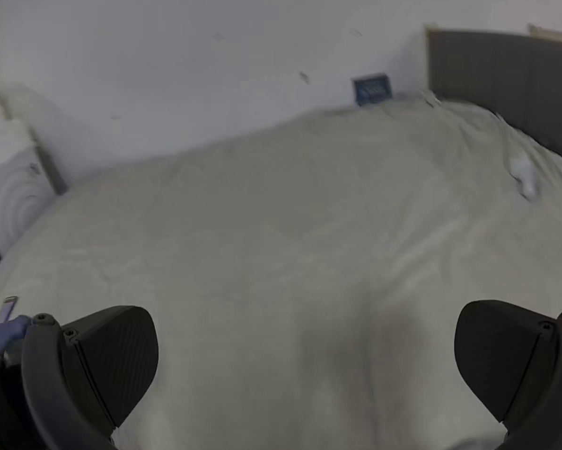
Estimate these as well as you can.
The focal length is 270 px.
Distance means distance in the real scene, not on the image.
The direct distance between pixel (x=311, y=269) and pixel (x=285, y=130) works out to 0.690 m.
The direct distance between pixel (x=355, y=17) and pixel (x=372, y=241) works out to 1.013 m.
The direct distance between pixel (x=316, y=338) and pixel (x=498, y=141) works out to 0.642 m.
